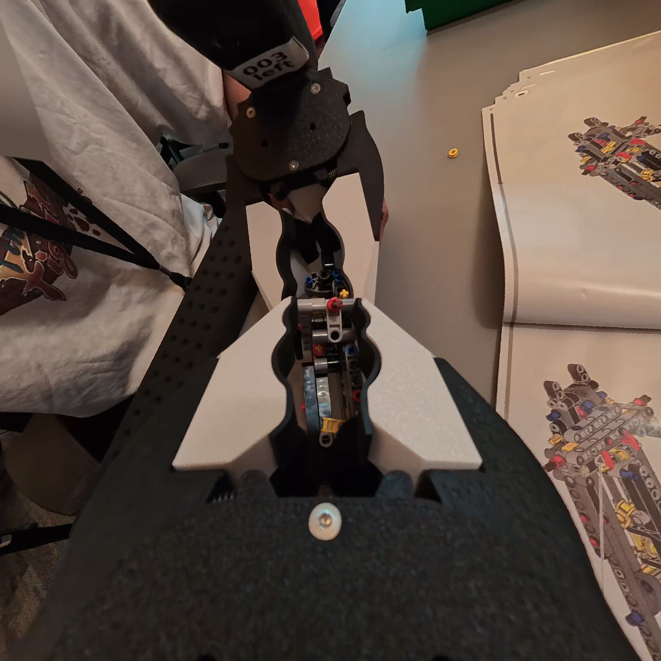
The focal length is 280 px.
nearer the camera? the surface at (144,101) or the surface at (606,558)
surface at (606,558)

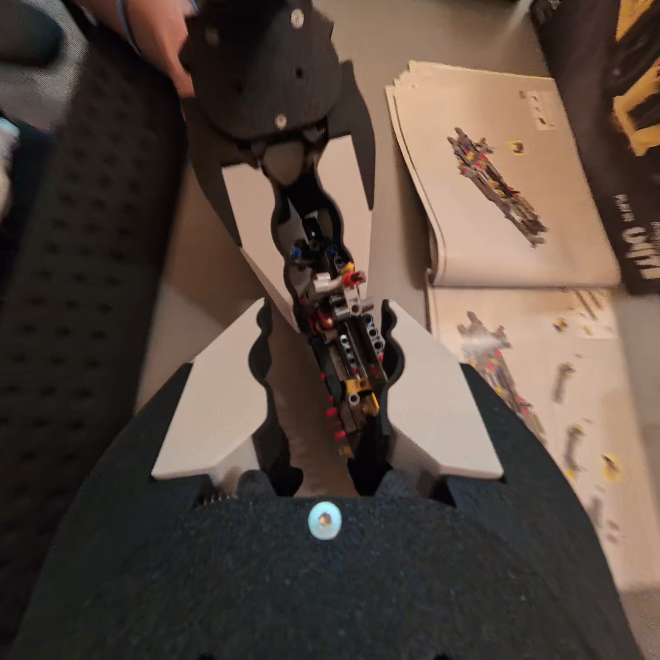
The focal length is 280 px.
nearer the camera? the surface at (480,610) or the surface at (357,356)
surface at (480,610)

